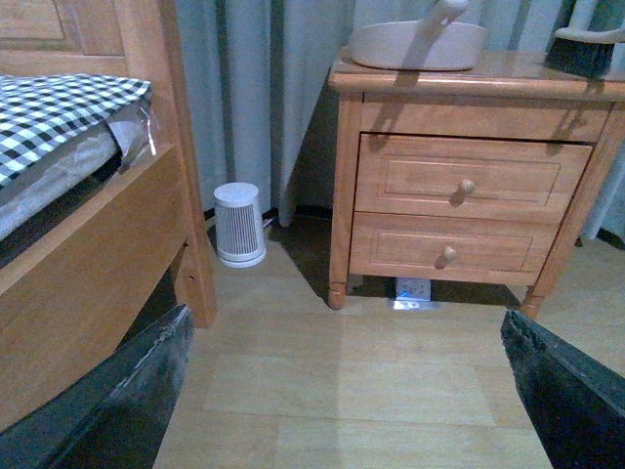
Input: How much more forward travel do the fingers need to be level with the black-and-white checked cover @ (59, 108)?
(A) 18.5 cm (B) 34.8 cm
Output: B
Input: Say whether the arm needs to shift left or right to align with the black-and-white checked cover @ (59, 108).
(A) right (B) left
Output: B
